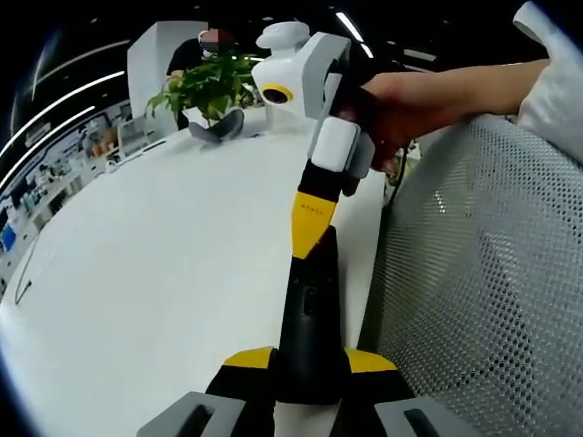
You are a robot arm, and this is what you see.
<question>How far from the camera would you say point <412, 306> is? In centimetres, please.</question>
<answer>Estimated at 13.1 centimetres.</answer>
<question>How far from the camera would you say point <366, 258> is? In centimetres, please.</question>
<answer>Estimated at 18.0 centimetres.</answer>
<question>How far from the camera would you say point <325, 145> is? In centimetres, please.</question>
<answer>Estimated at 11.9 centimetres.</answer>
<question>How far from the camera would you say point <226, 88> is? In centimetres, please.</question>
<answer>Estimated at 54.2 centimetres.</answer>
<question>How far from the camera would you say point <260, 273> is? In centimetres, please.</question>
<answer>Estimated at 17.6 centimetres.</answer>
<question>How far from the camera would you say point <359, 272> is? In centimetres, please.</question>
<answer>Estimated at 16.8 centimetres.</answer>
